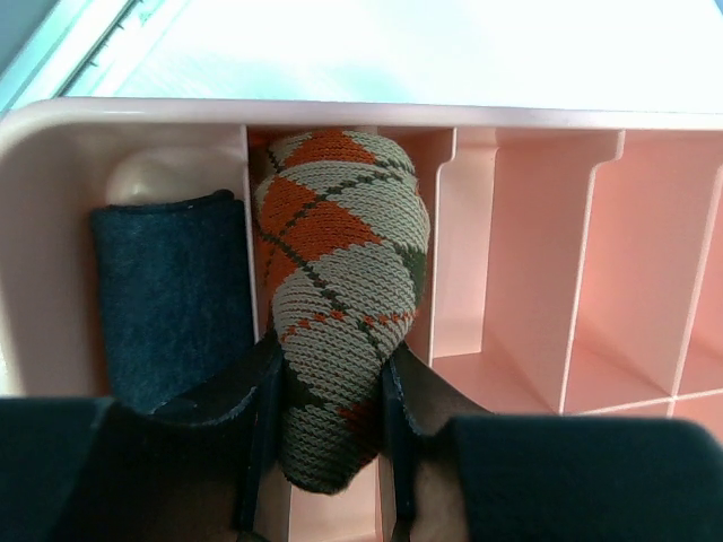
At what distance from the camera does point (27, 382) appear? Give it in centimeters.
Looking through the camera, point (27, 382) is about 11.2 centimeters away.
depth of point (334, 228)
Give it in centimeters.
The camera sees point (334, 228) at a depth of 10.7 centimeters.
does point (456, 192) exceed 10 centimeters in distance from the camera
yes
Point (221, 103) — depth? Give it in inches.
Along the camera's viewing axis, point (221, 103) is 4.1 inches out.
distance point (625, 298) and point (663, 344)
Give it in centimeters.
Straight-line distance, point (625, 298) to point (663, 344): 2.9 centimeters.
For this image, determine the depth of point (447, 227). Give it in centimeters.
The camera is separated from point (447, 227) by 21.6 centimeters.
